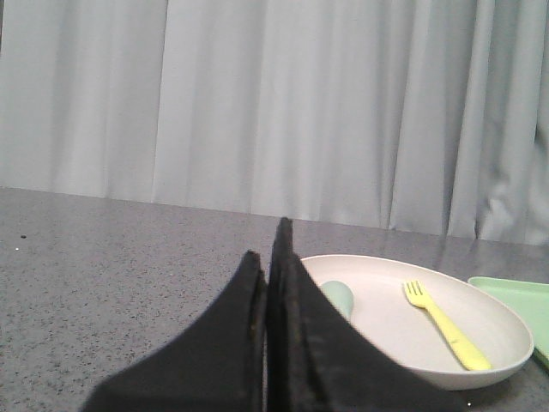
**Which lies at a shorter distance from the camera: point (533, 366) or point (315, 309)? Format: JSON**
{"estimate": "point (315, 309)"}

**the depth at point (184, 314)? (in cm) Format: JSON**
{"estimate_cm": 38.4}

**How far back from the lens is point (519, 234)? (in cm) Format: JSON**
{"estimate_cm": 79.0}

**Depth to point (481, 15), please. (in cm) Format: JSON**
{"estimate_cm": 72.0}

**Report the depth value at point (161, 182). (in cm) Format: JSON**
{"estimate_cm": 77.9}

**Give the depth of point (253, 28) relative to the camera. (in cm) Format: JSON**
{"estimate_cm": 73.7}

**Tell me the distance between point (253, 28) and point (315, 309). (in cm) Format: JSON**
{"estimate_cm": 71.7}

